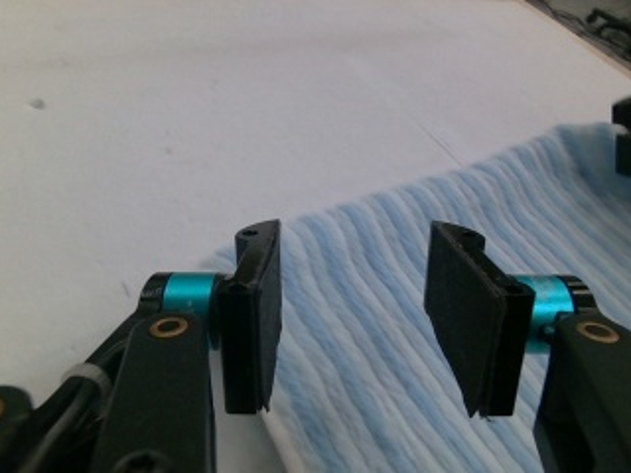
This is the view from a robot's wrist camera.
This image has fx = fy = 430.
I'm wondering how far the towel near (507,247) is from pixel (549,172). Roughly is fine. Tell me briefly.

Close to 0.08 meters.

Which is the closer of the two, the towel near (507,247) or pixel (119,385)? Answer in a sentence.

Pixel (119,385) is closer to the camera.

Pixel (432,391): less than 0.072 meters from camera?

Nope

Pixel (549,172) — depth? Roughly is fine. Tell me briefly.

Looks like 0.26 meters.

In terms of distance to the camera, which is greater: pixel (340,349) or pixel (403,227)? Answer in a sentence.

It's pixel (403,227).

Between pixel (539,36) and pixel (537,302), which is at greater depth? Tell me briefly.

Farther: pixel (539,36)

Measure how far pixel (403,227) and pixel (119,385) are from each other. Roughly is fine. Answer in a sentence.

It's about 0.16 meters.

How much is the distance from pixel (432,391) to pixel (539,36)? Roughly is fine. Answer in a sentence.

It's about 0.44 meters.

